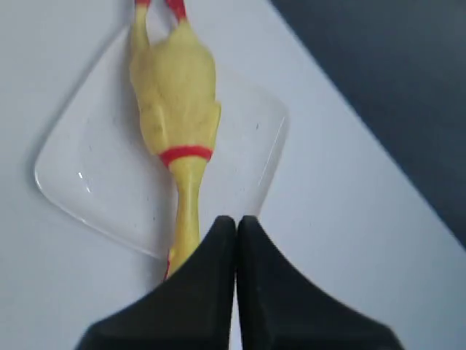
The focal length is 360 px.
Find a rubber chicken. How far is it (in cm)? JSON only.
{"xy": [178, 102], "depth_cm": 34.0}
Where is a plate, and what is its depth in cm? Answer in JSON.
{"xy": [87, 168], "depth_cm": 37.4}
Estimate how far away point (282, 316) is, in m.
0.061
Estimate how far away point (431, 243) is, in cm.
49.4
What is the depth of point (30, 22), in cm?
39.7
